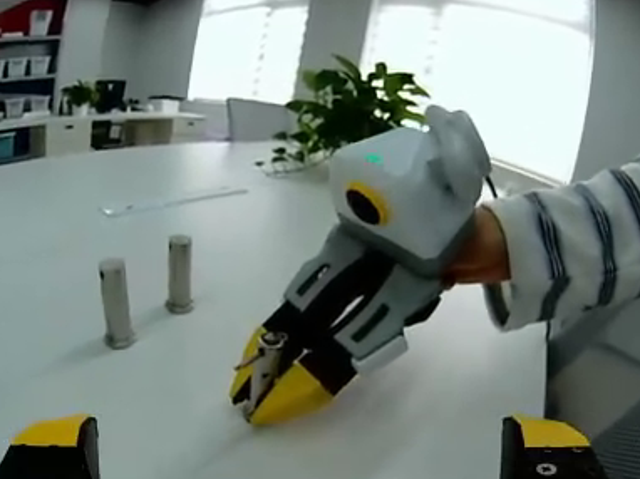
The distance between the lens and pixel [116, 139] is 136.9 inches.
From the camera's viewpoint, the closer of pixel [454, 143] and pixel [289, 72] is pixel [454, 143].
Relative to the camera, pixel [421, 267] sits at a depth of 7.4 inches.
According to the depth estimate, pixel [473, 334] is 13.4 inches from the camera.
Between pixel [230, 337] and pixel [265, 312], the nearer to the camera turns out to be pixel [230, 337].
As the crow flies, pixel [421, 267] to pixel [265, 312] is 6.6 inches.
